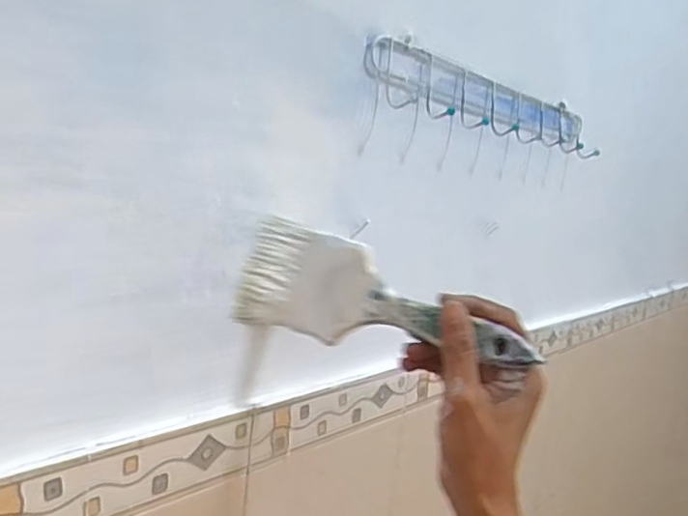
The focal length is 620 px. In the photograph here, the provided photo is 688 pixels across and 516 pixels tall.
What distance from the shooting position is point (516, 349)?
368 mm

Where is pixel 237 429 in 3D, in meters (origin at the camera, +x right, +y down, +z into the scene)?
(-0.075, 0.121, 0.434)

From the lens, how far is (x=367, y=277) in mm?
414

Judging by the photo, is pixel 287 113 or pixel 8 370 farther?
pixel 287 113

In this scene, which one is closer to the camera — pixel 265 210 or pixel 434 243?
pixel 265 210

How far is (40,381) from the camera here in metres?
0.329

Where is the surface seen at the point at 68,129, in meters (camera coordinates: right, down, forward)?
(-0.144, -0.067, 0.321)

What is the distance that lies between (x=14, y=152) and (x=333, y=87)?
237 millimetres

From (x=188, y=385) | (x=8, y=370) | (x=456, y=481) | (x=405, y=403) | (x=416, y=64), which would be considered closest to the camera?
(x=8, y=370)

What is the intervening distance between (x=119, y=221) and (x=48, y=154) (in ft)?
0.176

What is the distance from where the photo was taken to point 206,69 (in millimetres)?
376

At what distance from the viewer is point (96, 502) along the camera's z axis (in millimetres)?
359

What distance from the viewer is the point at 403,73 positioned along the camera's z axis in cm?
51.3

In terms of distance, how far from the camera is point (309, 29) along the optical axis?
437 millimetres

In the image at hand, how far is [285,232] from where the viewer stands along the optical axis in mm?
434

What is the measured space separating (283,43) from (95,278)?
0.200 metres

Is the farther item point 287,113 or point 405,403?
point 405,403

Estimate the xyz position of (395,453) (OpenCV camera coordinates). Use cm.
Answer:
(5.1, 19.1, 60.2)

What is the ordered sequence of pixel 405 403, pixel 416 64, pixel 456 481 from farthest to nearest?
pixel 405 403 → pixel 416 64 → pixel 456 481

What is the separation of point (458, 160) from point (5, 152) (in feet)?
1.382

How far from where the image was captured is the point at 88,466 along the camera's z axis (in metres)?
0.351

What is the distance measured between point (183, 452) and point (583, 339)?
2.330 feet

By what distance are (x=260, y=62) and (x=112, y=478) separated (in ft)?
0.906
